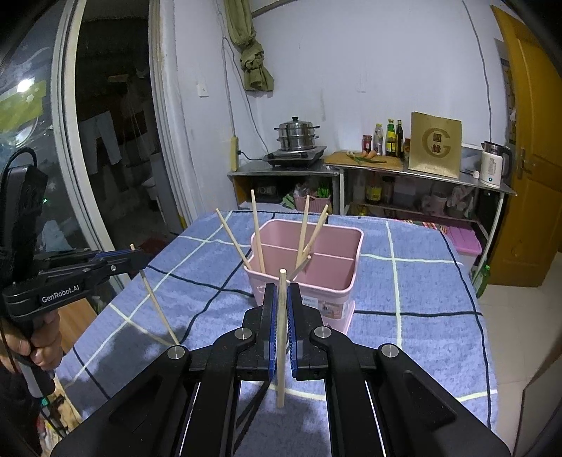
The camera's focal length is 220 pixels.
Camera distance of point <344, 186>? Round it.
Answer:
117 cm.
how far is it point <426, 127> to point <148, 121>
Round it.
Answer:
Somewhere around 305 cm.
By how much does the camera's distance to point <272, 172> exceed its distance to point <270, 297>? Round it.
Answer:
Point <272, 172> sits 116 cm further back.
What's the distance to point <148, 121> from the camera position? Round it.
Answer:
Roughly 222 cm from the viewpoint.
Point <450, 263> is how far from the camera? Round it.
Answer:
I'd estimate 37 cm.
Of point <174, 311> and point <426, 127>, which is a longer way from the camera?
Answer:
Point <426, 127> is deeper.
Kindly provide the distance between point <272, 172> and point <344, 186>. Round it.
Answer:
My estimate is 43 cm.
Based on this photo, what's the distance between point <174, 311> and point <270, 297>? Round it.
Answer:
Close to 35 cm.
